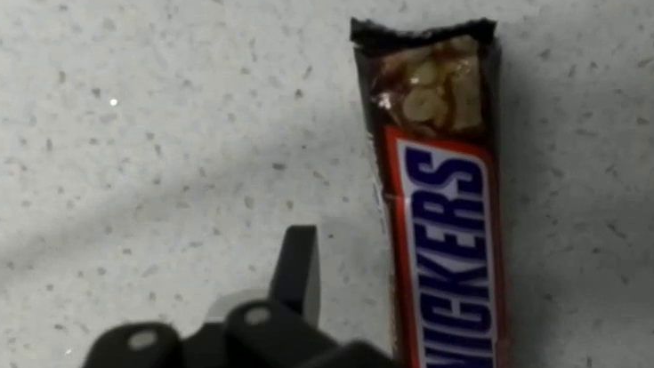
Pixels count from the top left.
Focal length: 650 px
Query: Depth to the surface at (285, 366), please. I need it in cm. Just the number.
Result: 9.9
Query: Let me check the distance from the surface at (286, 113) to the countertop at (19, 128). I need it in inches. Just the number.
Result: 2.7
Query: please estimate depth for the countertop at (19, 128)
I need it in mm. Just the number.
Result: 173
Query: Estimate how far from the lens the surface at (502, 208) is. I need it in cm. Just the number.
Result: 17.3
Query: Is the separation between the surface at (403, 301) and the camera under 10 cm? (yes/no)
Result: No
